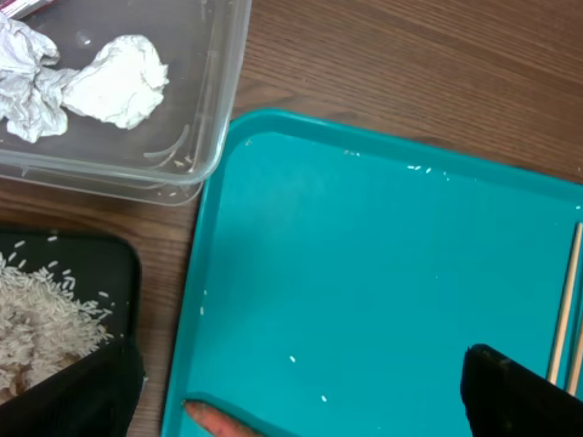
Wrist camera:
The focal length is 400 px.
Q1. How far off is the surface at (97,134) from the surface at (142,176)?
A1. 10.5 centimetres.

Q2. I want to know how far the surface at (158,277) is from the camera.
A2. 29.4 centimetres.

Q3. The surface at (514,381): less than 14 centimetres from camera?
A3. Yes.

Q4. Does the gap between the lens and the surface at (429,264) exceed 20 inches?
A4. No.

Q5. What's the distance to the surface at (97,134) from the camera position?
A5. 27.4 centimetres.

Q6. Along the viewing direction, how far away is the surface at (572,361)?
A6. 38.7 centimetres.

